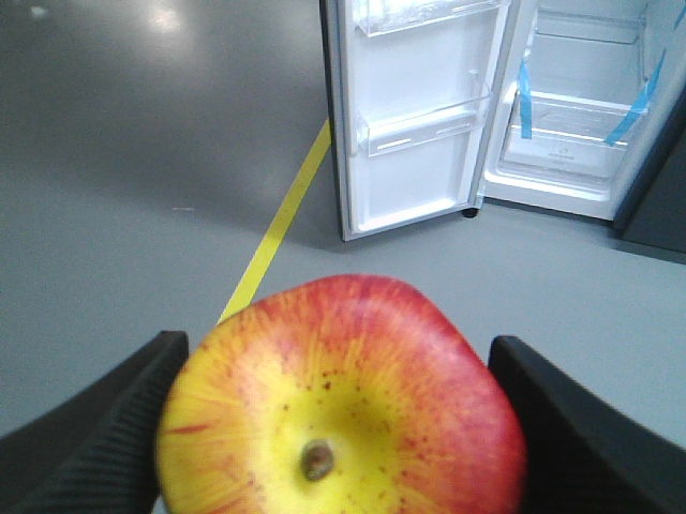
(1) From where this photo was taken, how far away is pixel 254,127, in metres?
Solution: 1.818
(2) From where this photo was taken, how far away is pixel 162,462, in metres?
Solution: 0.092
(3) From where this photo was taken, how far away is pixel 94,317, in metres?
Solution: 1.379
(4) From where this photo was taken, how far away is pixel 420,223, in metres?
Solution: 1.504
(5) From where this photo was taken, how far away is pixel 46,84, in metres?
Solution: 2.063
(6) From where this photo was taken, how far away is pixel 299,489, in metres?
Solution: 0.092
